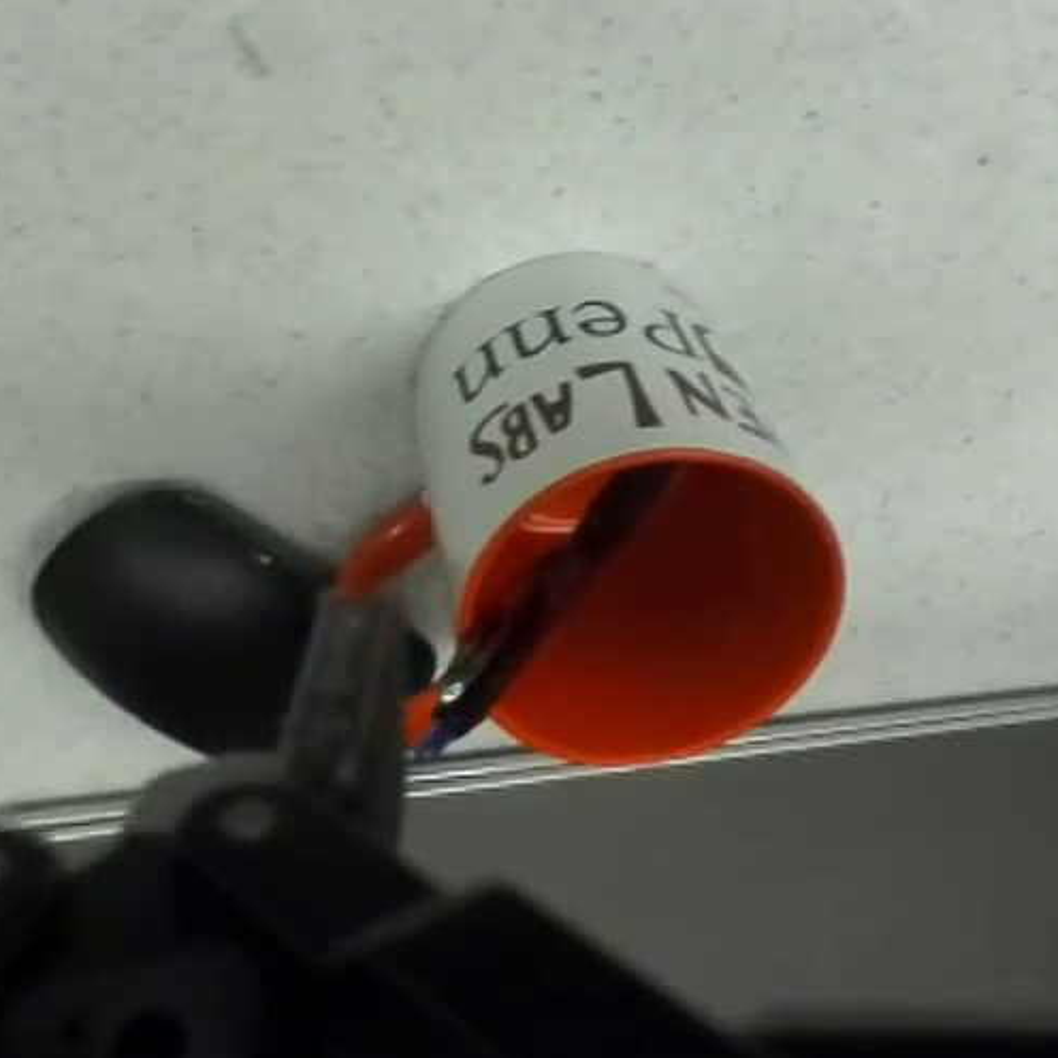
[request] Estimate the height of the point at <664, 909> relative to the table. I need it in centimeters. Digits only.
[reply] 1.7
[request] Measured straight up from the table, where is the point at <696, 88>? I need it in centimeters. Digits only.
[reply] 0.0
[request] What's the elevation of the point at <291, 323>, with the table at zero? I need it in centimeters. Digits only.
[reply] 0.0
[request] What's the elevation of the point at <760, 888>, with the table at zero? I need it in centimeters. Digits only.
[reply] 1.7
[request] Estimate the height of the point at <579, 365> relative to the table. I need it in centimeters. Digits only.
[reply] 5.8
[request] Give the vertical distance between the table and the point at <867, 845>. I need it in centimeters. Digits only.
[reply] 1.8
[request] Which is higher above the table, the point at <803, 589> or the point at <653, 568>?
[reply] point at <803, 589>
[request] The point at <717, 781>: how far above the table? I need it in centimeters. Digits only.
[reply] 1.6
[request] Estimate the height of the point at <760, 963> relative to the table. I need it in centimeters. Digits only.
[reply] 1.8
